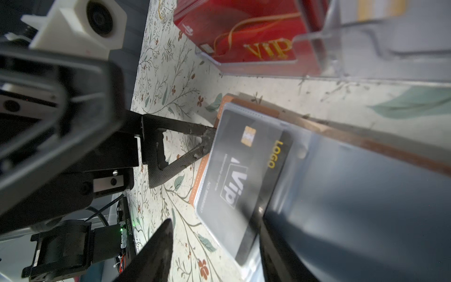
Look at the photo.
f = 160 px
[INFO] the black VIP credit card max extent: 8.6 cm.
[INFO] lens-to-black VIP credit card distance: 10.0 cm.
